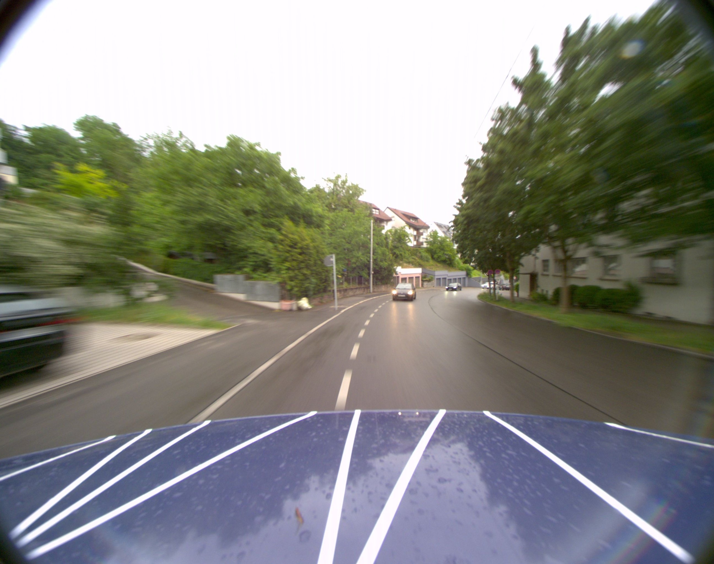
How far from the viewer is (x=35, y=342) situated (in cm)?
354

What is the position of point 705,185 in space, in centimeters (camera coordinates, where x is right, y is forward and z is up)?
(830, 600, 237)

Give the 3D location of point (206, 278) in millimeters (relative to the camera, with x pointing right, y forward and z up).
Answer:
(-9686, 15973, 393)

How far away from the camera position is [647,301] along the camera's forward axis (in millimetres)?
11378

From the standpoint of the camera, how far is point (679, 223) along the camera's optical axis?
21.2 feet

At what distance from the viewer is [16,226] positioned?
25.6 ft

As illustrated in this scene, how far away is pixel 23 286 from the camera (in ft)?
21.7

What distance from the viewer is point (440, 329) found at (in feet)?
28.6

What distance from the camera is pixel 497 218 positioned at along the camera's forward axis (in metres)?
11.9

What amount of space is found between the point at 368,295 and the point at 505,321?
629 inches

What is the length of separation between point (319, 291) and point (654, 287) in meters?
16.5

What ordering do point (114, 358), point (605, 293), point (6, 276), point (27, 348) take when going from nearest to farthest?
point (27, 348)
point (114, 358)
point (6, 276)
point (605, 293)

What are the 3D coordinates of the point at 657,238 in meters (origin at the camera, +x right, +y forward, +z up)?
(7.87, 6.61, 1.21)

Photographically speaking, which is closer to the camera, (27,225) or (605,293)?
(27,225)

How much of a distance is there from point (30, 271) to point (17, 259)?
5.06 feet

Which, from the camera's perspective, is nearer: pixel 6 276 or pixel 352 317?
pixel 6 276

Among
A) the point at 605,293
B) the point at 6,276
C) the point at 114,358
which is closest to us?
the point at 114,358

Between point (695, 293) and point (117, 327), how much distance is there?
1956 centimetres

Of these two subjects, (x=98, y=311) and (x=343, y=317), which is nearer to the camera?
(x=98, y=311)

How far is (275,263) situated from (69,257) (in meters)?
7.18

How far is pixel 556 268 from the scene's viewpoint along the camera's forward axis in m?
20.8

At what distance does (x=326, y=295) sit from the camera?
17.8m

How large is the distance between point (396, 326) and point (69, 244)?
11352 mm
